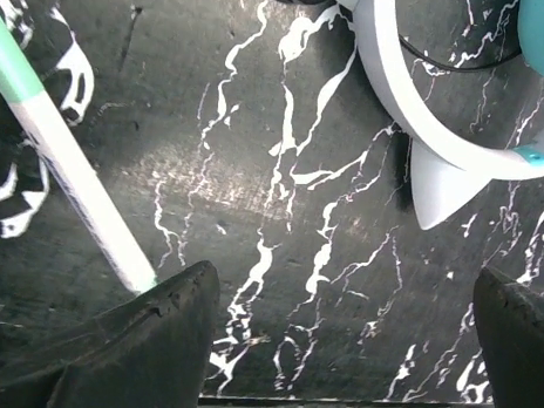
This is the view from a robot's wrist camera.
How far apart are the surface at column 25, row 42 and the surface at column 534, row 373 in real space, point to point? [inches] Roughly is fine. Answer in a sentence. The Euclidean distance from the surface at column 25, row 42 to the surface at column 534, row 373 measures 7 inches.
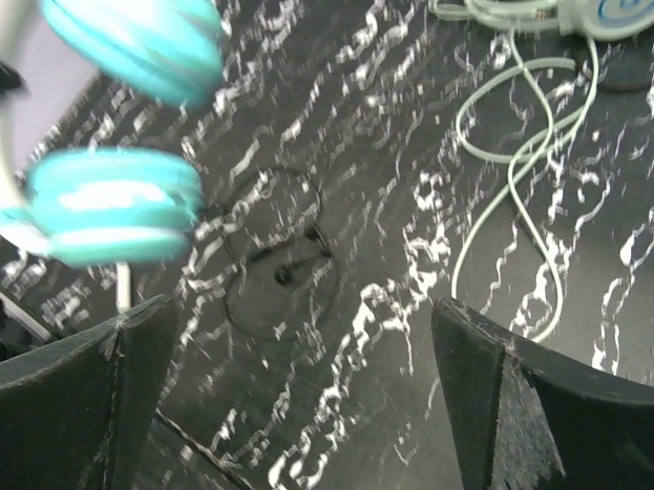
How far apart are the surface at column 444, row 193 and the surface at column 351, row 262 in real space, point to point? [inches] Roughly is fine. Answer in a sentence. The Euclidean distance from the surface at column 444, row 193 to the surface at column 351, row 262 measures 5 inches.
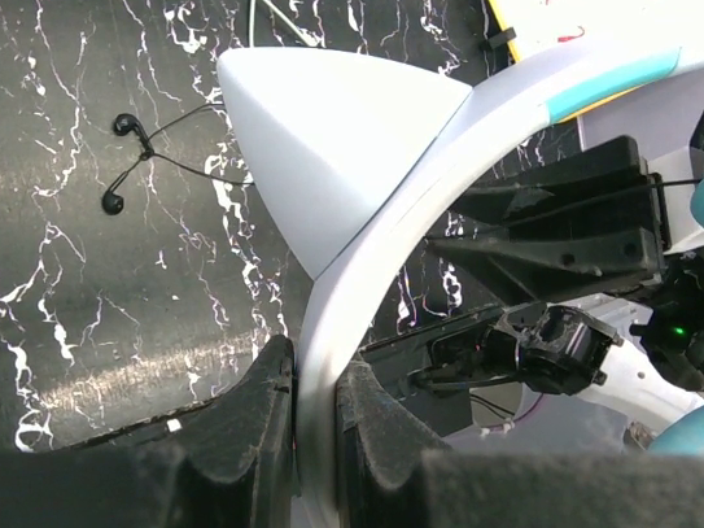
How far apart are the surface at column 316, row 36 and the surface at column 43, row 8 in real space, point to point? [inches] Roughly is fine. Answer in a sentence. The Euclidean distance from the surface at column 316, row 36 to the surface at column 43, row 8 measures 10 inches.
